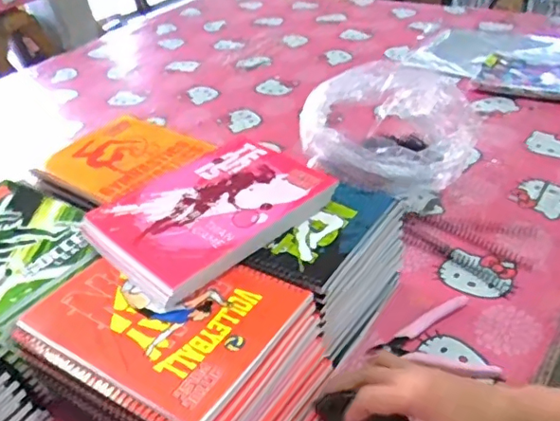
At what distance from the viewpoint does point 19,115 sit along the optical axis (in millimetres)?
1253

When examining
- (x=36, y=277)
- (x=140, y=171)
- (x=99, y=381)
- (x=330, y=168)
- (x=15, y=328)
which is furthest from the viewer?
(x=330, y=168)

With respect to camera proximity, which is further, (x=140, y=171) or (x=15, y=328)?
(x=140, y=171)

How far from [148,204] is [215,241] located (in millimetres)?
94

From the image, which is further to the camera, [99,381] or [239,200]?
[239,200]

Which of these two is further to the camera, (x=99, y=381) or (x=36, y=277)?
(x=36, y=277)

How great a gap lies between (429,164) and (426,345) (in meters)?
0.237

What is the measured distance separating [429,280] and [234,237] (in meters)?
0.247

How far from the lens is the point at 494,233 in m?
0.650

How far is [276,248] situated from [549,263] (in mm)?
335

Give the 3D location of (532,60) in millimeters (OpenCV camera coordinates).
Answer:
(482, -285, 1040)

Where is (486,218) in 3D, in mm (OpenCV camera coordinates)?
(259, 10, 674)

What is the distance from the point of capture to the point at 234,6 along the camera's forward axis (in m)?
1.535

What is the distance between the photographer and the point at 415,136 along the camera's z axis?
0.789 meters

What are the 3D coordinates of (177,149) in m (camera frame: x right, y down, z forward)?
(-0.122, -0.072, 0.664)

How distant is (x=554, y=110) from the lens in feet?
2.872

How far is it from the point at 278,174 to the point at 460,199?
0.292m

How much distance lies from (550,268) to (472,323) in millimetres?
140

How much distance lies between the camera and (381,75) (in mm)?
741

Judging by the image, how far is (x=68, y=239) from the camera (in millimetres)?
544

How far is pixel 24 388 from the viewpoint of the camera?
477 mm

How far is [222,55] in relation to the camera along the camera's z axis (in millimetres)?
1245

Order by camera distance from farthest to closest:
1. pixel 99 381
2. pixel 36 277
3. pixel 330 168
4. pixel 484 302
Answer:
pixel 330 168 → pixel 484 302 → pixel 36 277 → pixel 99 381
